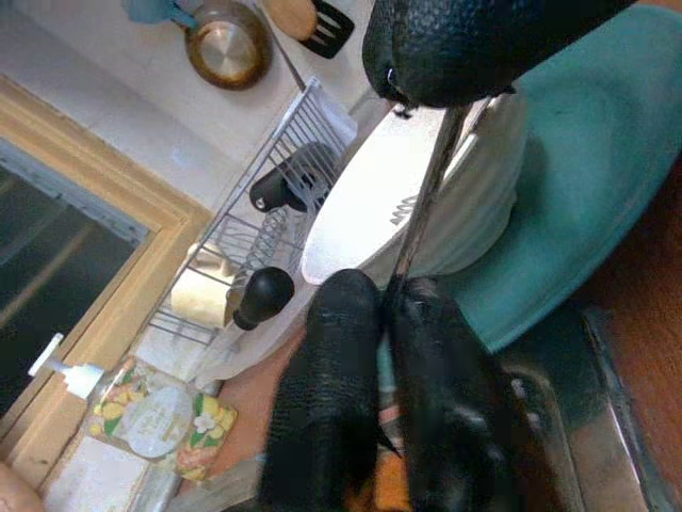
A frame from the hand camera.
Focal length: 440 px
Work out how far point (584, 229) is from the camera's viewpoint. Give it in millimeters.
174 mm
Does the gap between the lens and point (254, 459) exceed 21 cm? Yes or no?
yes
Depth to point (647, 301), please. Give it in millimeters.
148 mm
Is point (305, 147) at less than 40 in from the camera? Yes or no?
yes
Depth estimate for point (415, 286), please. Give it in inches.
3.4 in
